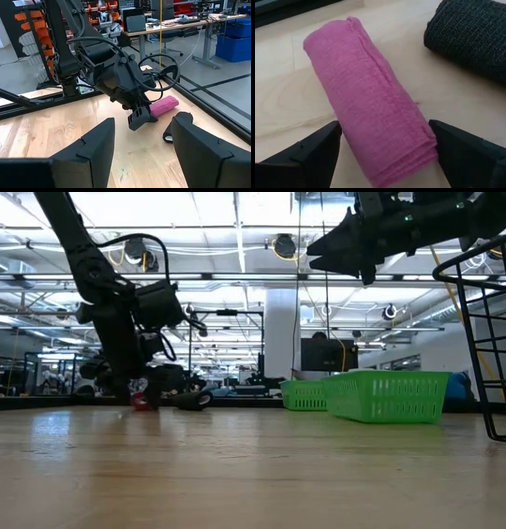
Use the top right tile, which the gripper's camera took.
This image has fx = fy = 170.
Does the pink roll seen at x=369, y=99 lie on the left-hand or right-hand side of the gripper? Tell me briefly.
Left, judging by the image.

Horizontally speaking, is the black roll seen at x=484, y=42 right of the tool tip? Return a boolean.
True

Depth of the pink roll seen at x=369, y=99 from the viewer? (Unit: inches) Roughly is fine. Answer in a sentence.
The pink roll seen at x=369, y=99 sits about 4 inches away.

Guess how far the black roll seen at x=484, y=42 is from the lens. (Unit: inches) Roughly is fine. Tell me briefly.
Approximately 4 inches.

